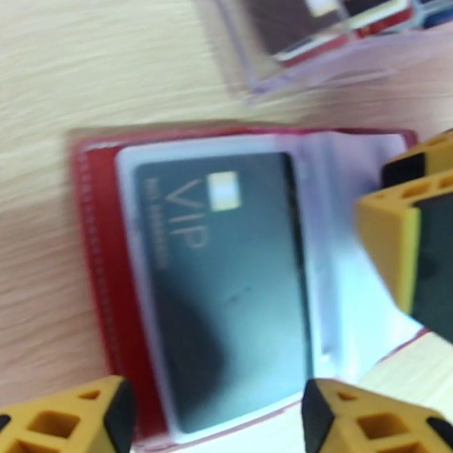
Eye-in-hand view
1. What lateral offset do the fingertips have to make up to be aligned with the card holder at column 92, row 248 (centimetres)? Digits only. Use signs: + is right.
-3.8
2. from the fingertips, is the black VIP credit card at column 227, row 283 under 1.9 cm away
No.
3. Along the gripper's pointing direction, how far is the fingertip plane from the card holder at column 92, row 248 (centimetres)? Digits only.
2.8
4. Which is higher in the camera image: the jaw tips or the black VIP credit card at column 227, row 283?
The black VIP credit card at column 227, row 283.
